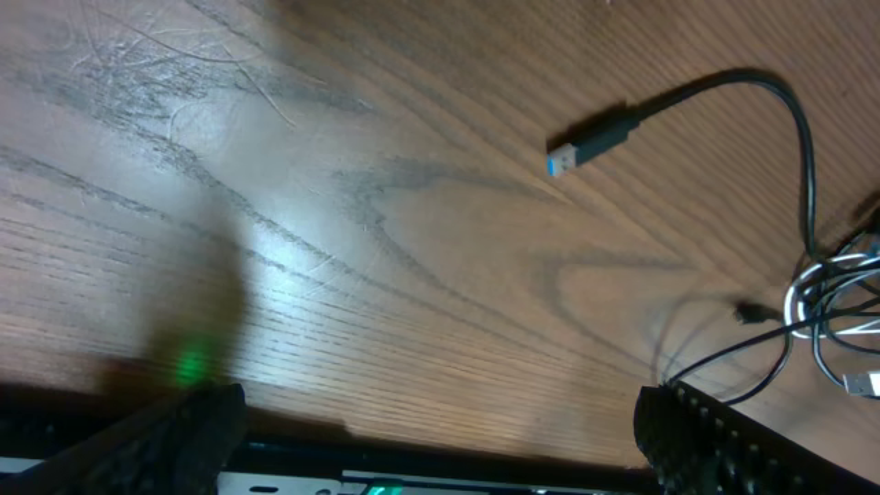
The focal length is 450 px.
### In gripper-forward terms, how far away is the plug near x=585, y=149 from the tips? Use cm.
The gripper's remaining advance to be level with the plug near x=585, y=149 is 13.1 cm.

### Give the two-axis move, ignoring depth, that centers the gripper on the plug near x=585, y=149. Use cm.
To face the plug near x=585, y=149 head-on, the hand should translate 6.5 cm to the right and 2.3 cm up.

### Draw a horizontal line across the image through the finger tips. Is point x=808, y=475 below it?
Yes.

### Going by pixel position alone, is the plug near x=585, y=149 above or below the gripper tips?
The plug near x=585, y=149 appears above the gripper tips in the photo.

